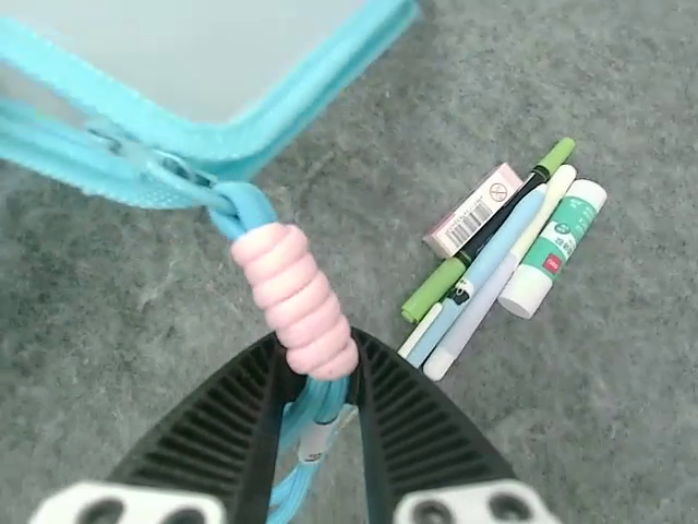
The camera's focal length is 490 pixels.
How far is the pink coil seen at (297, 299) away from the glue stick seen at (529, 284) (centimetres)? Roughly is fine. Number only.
18
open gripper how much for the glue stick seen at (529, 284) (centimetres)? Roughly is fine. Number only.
2
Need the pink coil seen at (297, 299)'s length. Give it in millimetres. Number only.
38
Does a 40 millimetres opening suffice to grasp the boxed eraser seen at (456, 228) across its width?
Yes.
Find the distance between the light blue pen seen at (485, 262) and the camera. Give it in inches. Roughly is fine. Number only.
10
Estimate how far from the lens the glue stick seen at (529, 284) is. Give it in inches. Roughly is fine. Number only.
10
